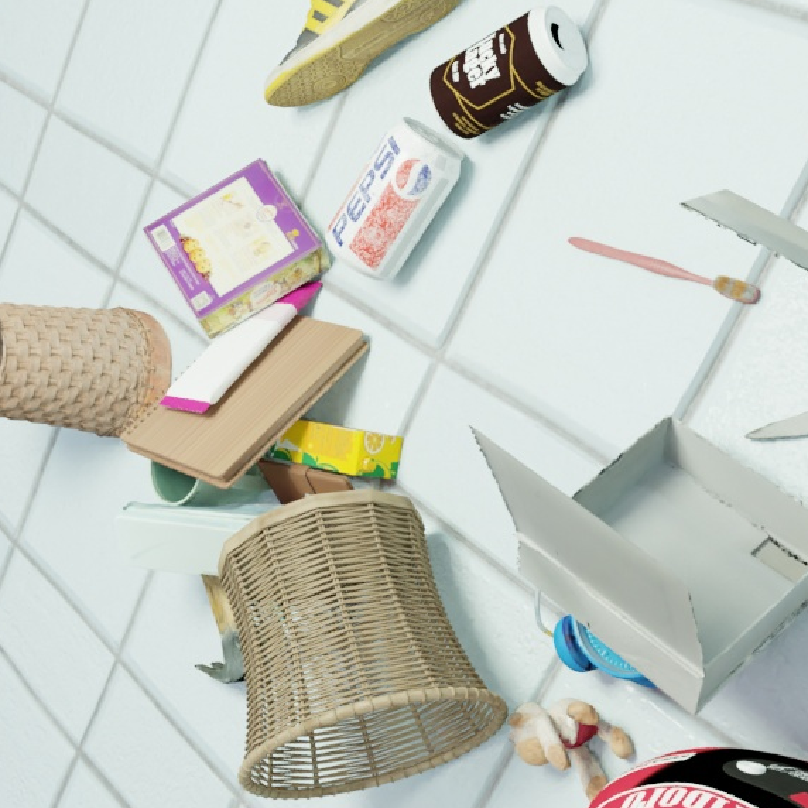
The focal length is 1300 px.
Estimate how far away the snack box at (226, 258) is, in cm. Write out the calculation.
Edges: (176, 286), (301, 211)
Real size ≈ 14.8 cm
Apparent size = sqrt((301 - 176)^2 + (286 - 211)^2) = 146 px
Depth = focal length * real size / apparent size = 1300 * 14.8 / 146 = 131.8 cm
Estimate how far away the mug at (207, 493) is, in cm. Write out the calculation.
Edges: (152, 485), (270, 488)
Real size ≈ 11.9 cm
Apparent size = sqrt((270 - 152)^2 + (488 - 485)^2) = 118 px
Depth = focal length * real size / apparent size = 1300 * 11.9 / 118 = 131.1 cm
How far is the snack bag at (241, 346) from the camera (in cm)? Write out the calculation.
Edges: (314, 281), (185, 412)
Real size ≈ 18.2 cm
Apparent size = sqrt((314 - 185)^2 + (412 - 281)^2) = 184 px
Depth = focal length * real size / apparent size = 1300 * 18.2 / 184 = 128.6 cm
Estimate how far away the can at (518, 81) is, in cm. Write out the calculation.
Edges: (436, 110), (580, 32)
Real size ≈ 14.2 cm
Apparent size = sqrt((580 - 436)^2 + (110 - 32)^2) = 164 px
Depth = focal length * real size / apparent size = 1300 * 14.2 / 164 = 112.6 cm
